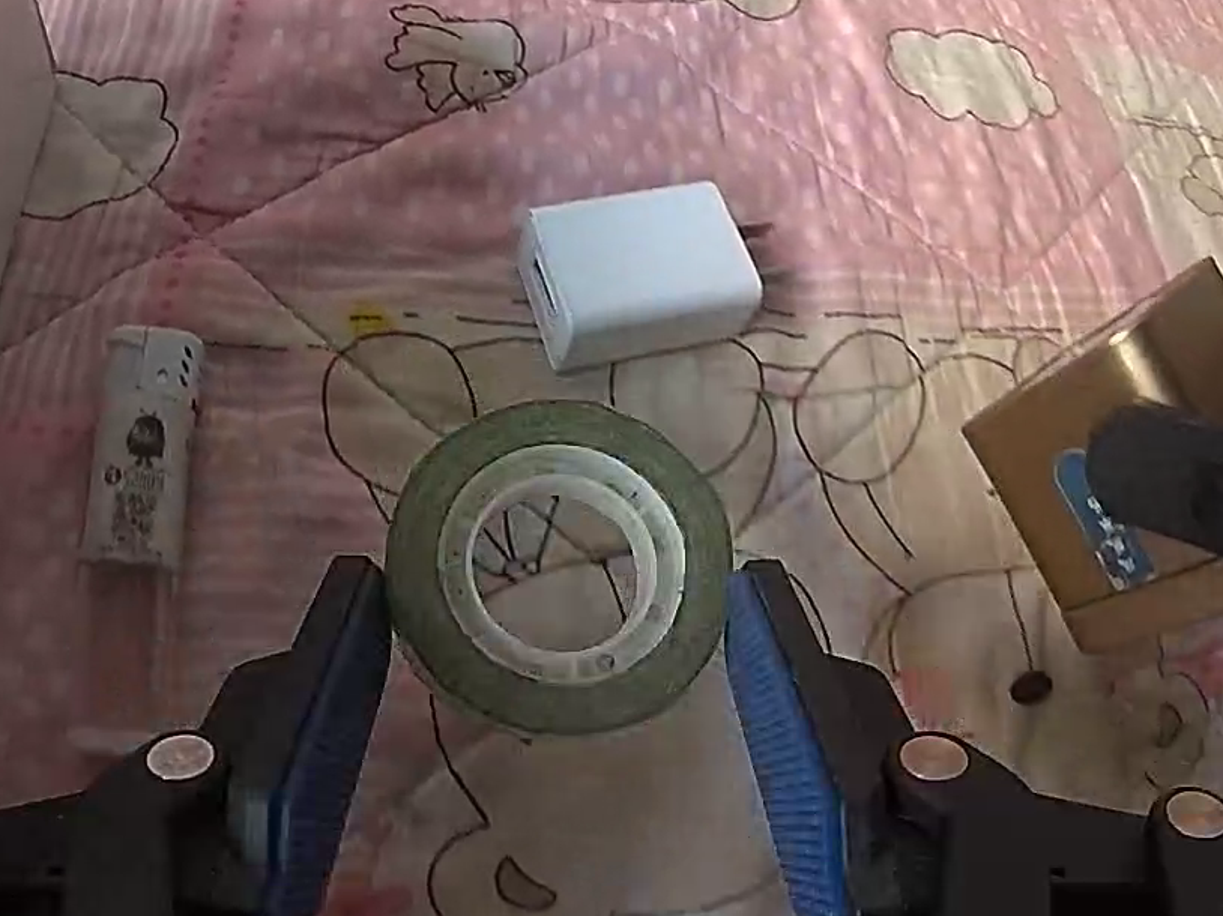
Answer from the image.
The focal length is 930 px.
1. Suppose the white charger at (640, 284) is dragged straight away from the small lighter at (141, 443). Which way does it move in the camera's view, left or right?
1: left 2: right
2
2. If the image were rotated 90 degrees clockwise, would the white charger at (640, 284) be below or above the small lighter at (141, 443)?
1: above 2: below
2
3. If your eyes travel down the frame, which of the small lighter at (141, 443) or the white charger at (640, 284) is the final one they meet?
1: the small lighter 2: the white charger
1
